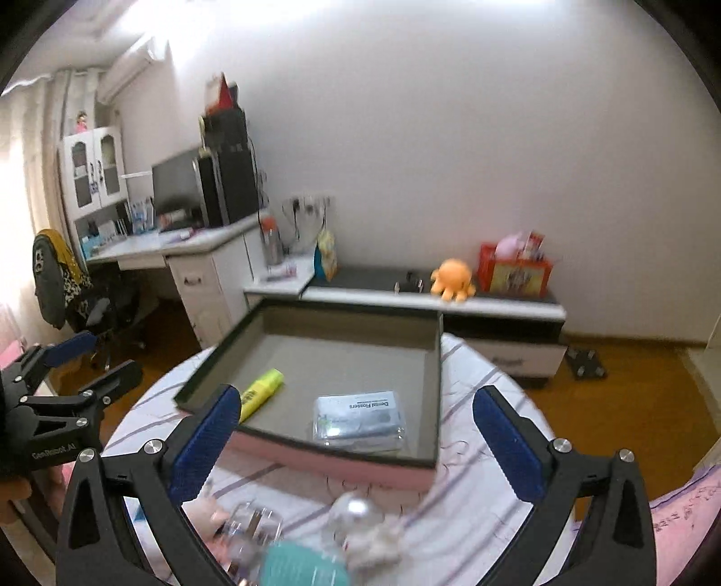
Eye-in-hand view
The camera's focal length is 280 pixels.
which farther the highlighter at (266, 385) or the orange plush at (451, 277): the orange plush
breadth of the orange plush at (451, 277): 17 centimeters
